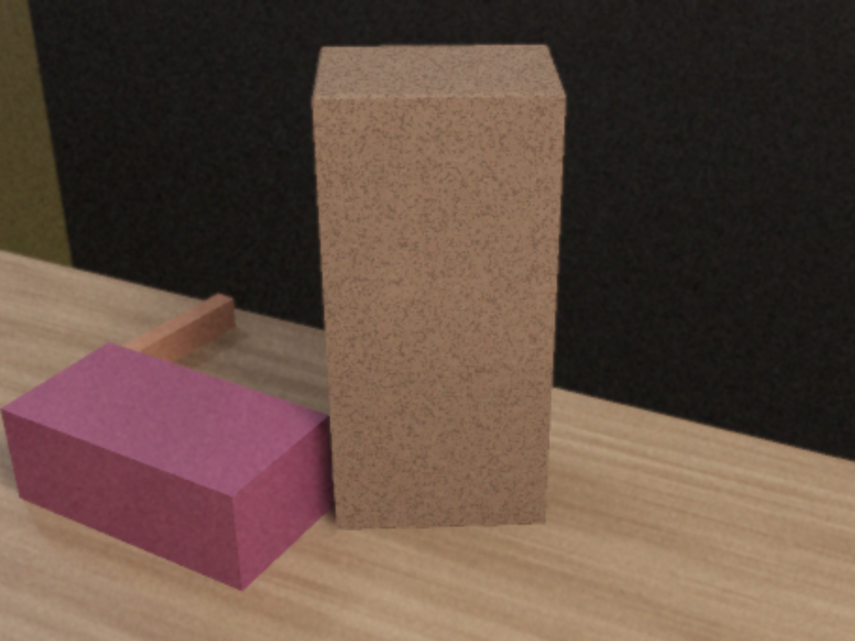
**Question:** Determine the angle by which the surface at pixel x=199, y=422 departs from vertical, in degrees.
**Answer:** 90 degrees

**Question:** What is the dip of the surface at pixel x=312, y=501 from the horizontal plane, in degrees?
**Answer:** 90 degrees

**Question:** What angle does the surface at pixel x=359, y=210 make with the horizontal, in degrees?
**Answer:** 90 degrees

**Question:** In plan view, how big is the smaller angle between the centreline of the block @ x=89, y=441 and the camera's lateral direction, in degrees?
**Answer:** 31 degrees

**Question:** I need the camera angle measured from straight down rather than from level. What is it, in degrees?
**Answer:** 61 degrees

